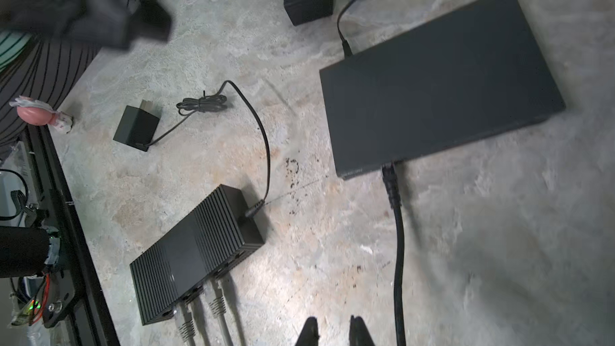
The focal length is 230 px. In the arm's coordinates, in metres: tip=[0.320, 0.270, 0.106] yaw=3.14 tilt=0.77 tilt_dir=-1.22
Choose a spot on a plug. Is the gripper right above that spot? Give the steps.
Plug: at (138, 125)
Spot straight below the gripper: (369, 293)
Gap right in the picture ~ -0.297 m
Gap up in the picture ~ 0.190 m
Picture right, in the arm's axes = (cos(yaw), sin(yaw)) = (cos(3.14), sin(3.14)) = (-1.000, 0.002)
Picture up, in the arm's axes = (-sin(yaw), cos(yaw)) = (-0.002, -1.000)
Move = gap right * picture right + gap up * picture up = -0.297 * (-1.000, 0.002) + 0.190 * (-0.002, -1.000) = (0.297, -0.191) m
Target = tip + move = (0.320, 0.270) + (0.297, -0.191) = (0.617, 0.079) m
Distance to move = sqrt(0.297**2 + (-0.191)**2) = 0.353 m
Lined up (within 0.02 m)? 0.353 >= 0.02, so no
